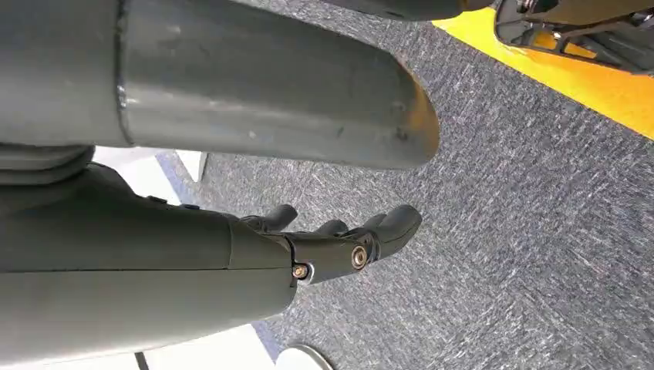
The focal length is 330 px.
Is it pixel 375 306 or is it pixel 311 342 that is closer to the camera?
pixel 375 306

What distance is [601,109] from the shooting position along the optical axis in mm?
435

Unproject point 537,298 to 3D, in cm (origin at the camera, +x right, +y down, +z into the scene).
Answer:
(33.7, 18.0, 53.2)

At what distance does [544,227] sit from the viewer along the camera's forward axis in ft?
1.665

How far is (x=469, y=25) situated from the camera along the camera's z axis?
53.3 cm

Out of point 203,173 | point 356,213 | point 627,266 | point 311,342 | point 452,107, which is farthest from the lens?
point 203,173

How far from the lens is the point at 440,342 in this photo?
0.670m

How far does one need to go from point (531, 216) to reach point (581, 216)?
0.209 feet

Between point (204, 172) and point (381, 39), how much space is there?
33.62 inches

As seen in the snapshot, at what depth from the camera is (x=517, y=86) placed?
501mm

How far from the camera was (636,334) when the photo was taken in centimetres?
45.6

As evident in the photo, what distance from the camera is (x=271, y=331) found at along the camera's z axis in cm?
111.5

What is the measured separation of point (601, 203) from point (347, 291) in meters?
0.555

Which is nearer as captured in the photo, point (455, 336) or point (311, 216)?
point (455, 336)

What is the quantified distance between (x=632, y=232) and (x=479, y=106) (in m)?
0.269

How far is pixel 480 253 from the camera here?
1.915 ft

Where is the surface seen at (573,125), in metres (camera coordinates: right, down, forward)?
(0.343, -0.087, 0.461)

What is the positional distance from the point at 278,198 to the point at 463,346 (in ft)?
1.923

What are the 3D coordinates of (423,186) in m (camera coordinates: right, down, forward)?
(0.185, -0.001, 0.641)

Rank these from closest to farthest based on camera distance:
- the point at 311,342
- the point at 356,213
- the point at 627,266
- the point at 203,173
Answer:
the point at 627,266 → the point at 356,213 → the point at 311,342 → the point at 203,173

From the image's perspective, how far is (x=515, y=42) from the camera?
1.592 ft

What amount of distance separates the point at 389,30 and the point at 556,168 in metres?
0.378
